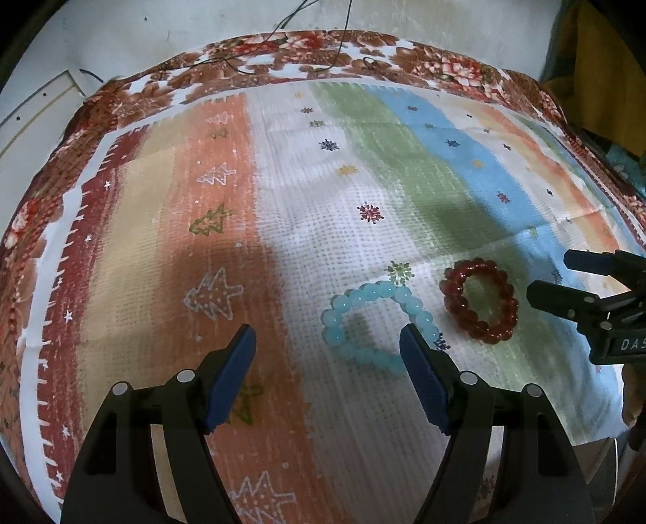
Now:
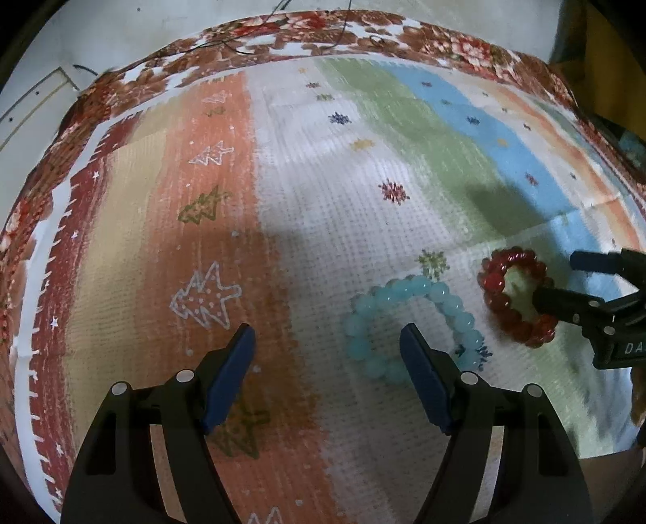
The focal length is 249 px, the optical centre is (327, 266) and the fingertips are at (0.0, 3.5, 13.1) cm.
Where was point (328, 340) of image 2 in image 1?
[311, 330]
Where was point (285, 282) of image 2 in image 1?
[278, 284]
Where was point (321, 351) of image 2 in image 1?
[306, 338]
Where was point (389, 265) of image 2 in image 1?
[363, 273]
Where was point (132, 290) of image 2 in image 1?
[149, 288]
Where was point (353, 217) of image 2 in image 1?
[334, 234]
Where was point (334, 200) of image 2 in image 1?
[319, 220]
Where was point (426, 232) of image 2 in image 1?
[395, 247]
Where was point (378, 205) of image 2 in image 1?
[355, 224]
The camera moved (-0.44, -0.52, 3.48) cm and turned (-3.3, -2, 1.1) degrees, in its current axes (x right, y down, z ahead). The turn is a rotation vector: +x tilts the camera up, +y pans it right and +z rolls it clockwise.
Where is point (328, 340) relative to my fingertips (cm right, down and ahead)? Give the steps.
Match in image 1: (311, 330)
Lens distortion: small
Without the rotation = (311, 330) rotated by (3.3, 2, -1.1) degrees = (321, 315)
Shift in y = 315 − 340 = -25 px
Pixels from centre = 315 − 266 = 49 px
Depth = (focal length × move down − pixels from centre × move ahead) ÷ shift = (249 × (-0.52) − 49 × 3.48) ÷ (-25) = (-129.48 − 170.52) ÷ (-25) = -300 ÷ (-25) = 12.0 cm
Right of the camera = (x − centre x) × depth ÷ focal length = (328 − 327) × 12.0 ÷ 249 = 0.0 cm
Down from the camera = (y − centre y) × depth ÷ focal length = (340 − 266) × 12.0 ÷ 249 = 3.6 cm
From the fingertips = (right, down, depth) − fingertips = (0.0, 3.6, 12.0) − (0.0, 3.5, 13.1) = (0.0, 0.1, -1.1) cm
Between the fingers? yes
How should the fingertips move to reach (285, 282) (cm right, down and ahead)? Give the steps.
Match in image 1: (278, 284)
Lens distortion: too large to triangulate
Depth ≈ 13.0 cm
Right of the camera = (x − centre x) × depth ÷ focal length = (285 − 327) × 13.0 ÷ 249 = -2.2 cm
Down from the camera = (y − centre y) × depth ÷ focal length = (282 − 266) × 13.0 ÷ 249 = 0.8 cm
From the fingertips = (right, down, depth) − fingertips = (-2.2, 0.8, 13.0) − (0.0, 3.5, 13.1) = (-2.2, -2.7, -0.1) cm
Between the fingers? no
